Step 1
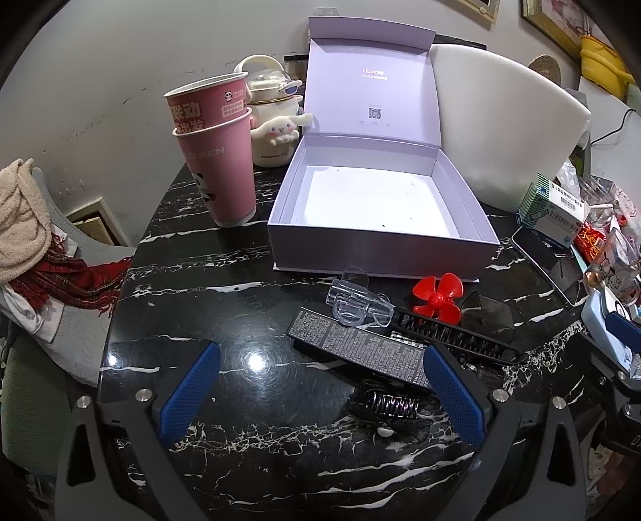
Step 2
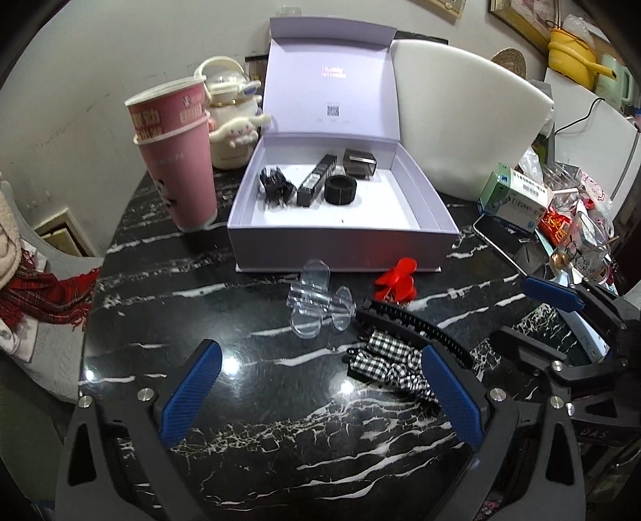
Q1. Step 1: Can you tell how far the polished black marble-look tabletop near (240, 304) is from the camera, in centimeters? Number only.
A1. 22.1

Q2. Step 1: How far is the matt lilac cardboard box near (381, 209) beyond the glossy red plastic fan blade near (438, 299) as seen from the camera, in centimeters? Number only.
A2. 11.4

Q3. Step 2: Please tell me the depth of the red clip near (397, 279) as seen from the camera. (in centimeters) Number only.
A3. 21.5

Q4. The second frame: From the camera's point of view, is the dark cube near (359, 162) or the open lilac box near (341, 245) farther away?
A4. dark cube

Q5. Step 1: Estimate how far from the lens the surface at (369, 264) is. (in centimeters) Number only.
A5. 22.7

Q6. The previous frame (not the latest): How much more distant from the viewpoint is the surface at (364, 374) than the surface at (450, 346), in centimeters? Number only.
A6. 2.7

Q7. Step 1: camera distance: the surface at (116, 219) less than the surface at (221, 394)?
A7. no

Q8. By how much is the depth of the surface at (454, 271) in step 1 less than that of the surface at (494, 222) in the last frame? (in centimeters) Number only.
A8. 9.7

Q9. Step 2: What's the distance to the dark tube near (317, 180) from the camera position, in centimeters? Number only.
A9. 30.1

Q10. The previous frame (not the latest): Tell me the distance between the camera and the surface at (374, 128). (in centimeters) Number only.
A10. 32.6

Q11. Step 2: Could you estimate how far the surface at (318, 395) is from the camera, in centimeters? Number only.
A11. 17.3

